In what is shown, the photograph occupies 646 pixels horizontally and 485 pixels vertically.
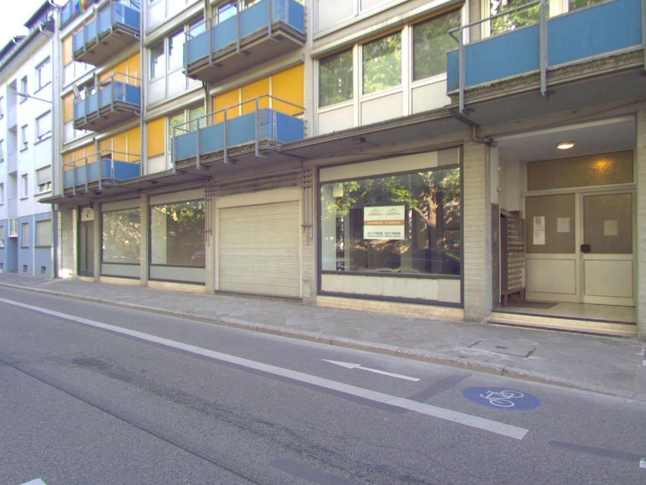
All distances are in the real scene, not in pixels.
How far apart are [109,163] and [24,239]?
1416 cm

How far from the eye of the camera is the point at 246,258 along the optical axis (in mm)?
12020

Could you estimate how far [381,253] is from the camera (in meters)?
20.6

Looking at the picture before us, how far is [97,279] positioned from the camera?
1771cm

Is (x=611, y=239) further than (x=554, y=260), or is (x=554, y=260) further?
(x=554, y=260)

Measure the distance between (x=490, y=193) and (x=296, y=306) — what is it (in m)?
5.06

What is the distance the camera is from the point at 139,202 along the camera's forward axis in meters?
15.5

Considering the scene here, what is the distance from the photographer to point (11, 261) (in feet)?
85.7

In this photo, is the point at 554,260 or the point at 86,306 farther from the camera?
the point at 86,306

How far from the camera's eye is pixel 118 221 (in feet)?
60.7

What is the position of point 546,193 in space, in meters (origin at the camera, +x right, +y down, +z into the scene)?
(4.83, -1.04, 9.61)

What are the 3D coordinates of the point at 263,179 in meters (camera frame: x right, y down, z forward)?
(-1.65, -1.68, 11.61)

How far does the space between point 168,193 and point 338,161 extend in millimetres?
7204

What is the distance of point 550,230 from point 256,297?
7303 millimetres

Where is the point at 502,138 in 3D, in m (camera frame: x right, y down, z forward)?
(3.26, -1.83, 8.01)

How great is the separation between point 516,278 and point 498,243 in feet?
6.31

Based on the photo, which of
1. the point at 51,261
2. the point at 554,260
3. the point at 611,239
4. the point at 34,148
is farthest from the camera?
the point at 34,148

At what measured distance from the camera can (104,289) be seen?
15.3m

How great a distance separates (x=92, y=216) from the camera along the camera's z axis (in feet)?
60.3

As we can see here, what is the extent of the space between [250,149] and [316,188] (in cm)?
184

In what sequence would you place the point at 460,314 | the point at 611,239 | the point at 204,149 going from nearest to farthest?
the point at 460,314, the point at 611,239, the point at 204,149

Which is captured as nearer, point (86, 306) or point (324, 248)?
point (324, 248)

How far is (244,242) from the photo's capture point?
39.9 ft
